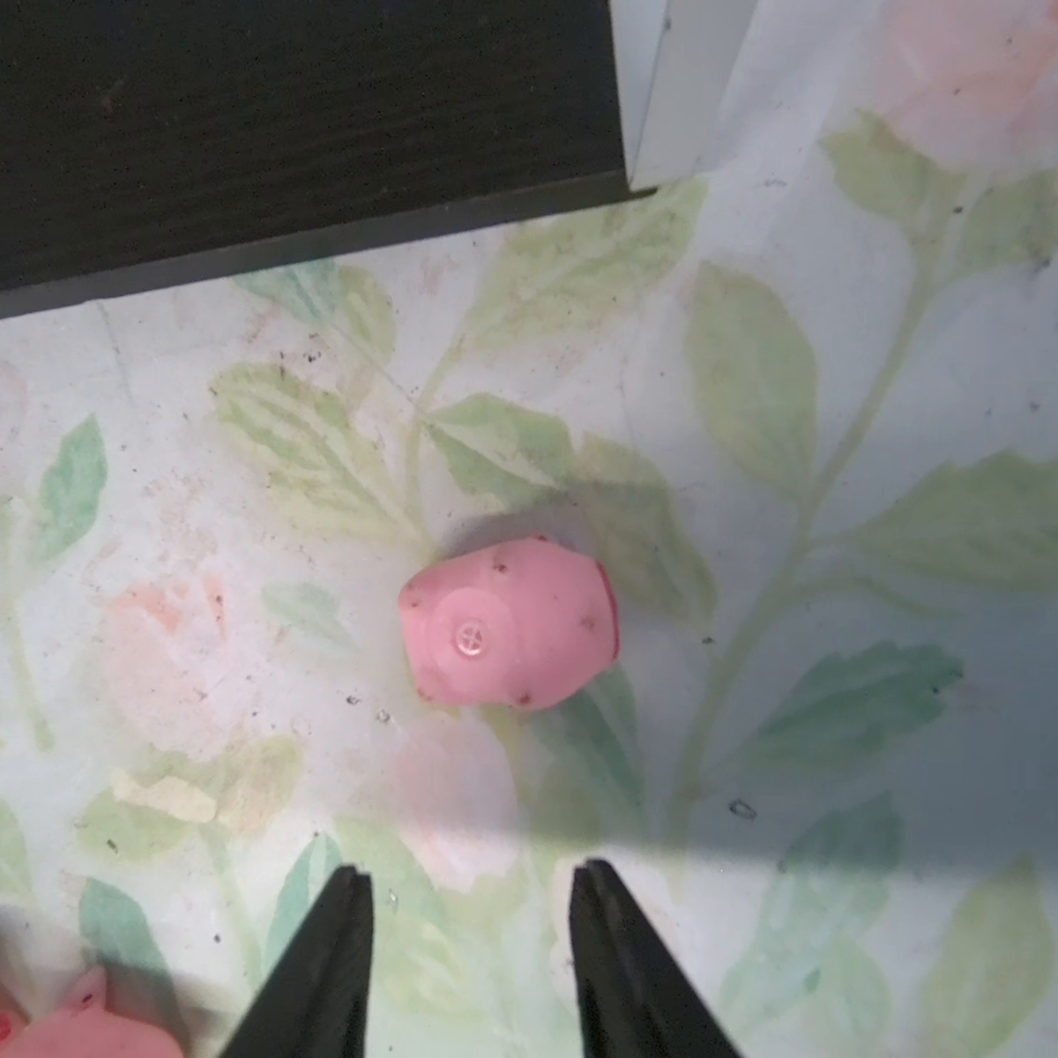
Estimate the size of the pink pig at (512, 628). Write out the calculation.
Physical size ≈ 4.1 cm
Opposite edges: (409, 658), (613, 599)
Size in pixels = √((613 - 409)² + (658 - 599)²) = 212 px
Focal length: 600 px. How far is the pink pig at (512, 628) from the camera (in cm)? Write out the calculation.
Depth = focal length × physical size / size in pixels = 600 × 4.1 / 212 = 11.6 cm
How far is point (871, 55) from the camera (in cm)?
12.5
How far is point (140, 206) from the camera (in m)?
0.141
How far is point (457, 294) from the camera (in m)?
0.139
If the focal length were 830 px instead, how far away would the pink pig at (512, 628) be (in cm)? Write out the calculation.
Depth = focal length × physical size / size in pixels = 830 × 4.1 / 212 = 16.1 cm
